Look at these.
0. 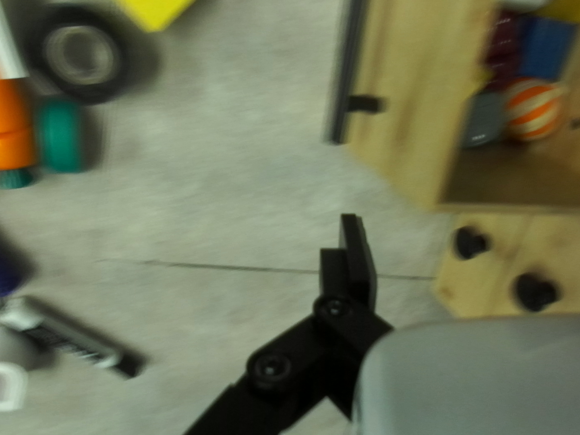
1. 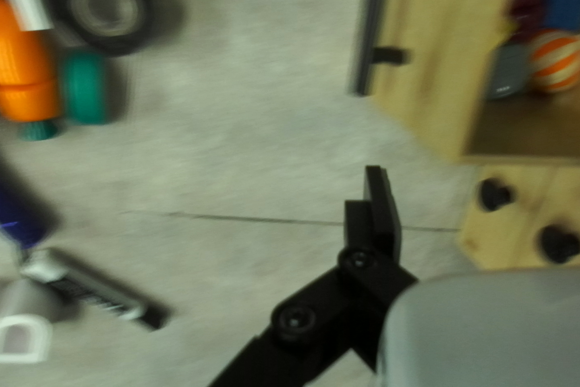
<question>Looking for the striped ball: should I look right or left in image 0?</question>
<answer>right</answer>
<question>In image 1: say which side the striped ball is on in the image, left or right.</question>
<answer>right</answer>
